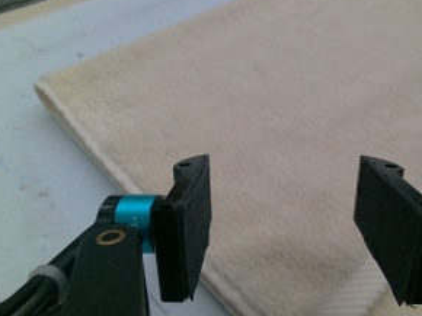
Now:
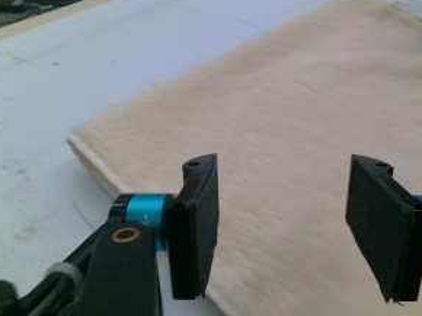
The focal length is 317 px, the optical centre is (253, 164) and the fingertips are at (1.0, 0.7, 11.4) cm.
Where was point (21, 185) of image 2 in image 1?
[42, 211]
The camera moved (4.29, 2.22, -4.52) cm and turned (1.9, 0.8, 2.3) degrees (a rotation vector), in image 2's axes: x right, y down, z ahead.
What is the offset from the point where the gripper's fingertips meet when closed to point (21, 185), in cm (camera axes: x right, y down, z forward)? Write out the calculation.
Same point in image 1: (42, 211)
Lens distortion: small
Corrected for the turn = (42, 211) rotated by (-1.9, -0.8, -2.3) degrees = (37, 231)
Parallax in y = 231 - 185 = 46 px
Pixels from centre = 231 - 164 = 67 px
Depth = (focal length × move down - pixels from centre × move ahead) / parallax = (317 × 2.22 - 67 × (-4.52)) / 46 = (703.74 - (-302.84)) / 46 = 1006.58 / 46 = 21.9 cm
Right of the camera ≈ -16.2 cm
Down from the camera ≈ 1.5 cm
Offset = (right, down, depth) - fingertips = (-16.2, 1.5, 21.9) - (1.0, 0.7, 11.4) = (-17.2, 0.8, 10.5) cm
If I closed now, would that point be between the fingertips? no
